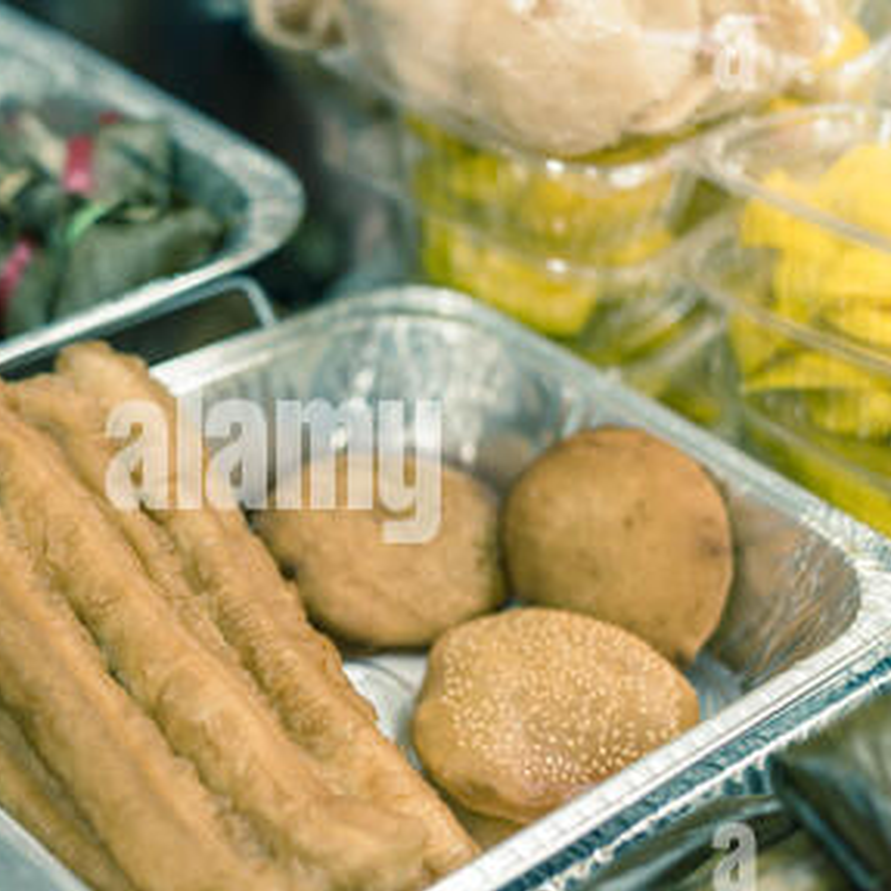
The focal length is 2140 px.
* **depth at the fried dough stick at pixel (x=162, y=641):** 568 mm.
* **d(the fried dough stick at pixel (x=162, y=641), the golden fried pastry at pixel (x=51, y=650)):** 30 mm.
* **distance from camera to the golden fried pastry at pixel (x=51, y=650):** 561 mm.
* **depth to the yellow food in plastic container at pixel (x=554, y=194):** 728 mm.
